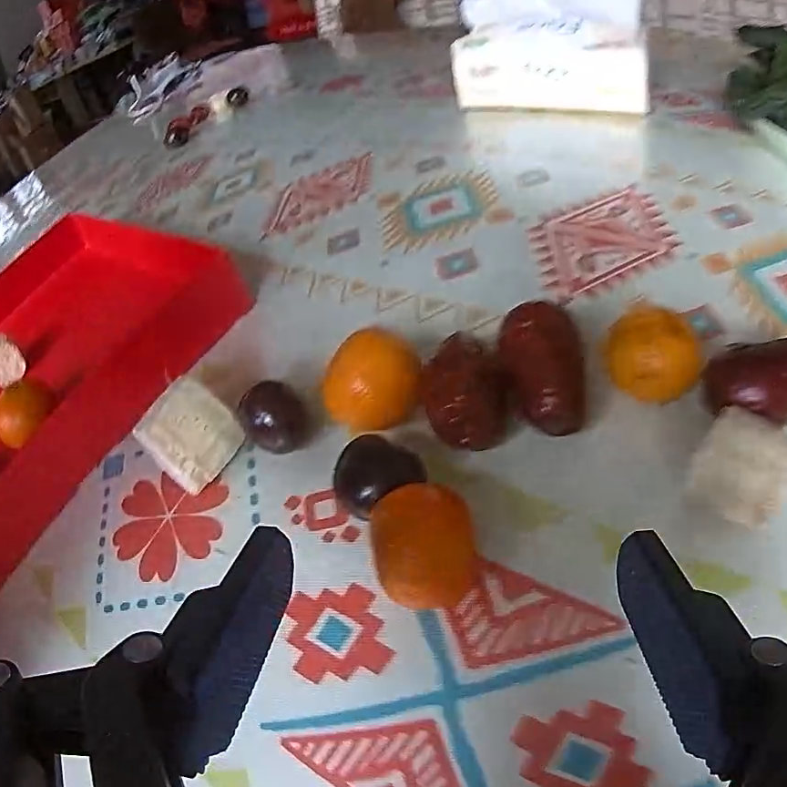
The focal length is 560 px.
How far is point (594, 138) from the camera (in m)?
0.328
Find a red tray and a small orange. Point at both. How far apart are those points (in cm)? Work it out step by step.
Red tray: at (108, 308), depth ≈ 29.2 cm
Small orange: at (372, 378), depth ≈ 17.7 cm
Offset across the image ≈ 18.9 cm
Depth offset = 29.2 - 17.7 = 11.5 cm
Total distance = sqrt(offset across the image^2 + depth offset^2) = sqrt(18.9^2 + 11.5^2) = 22.1 cm
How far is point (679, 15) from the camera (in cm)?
64.6
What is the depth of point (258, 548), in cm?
10.0
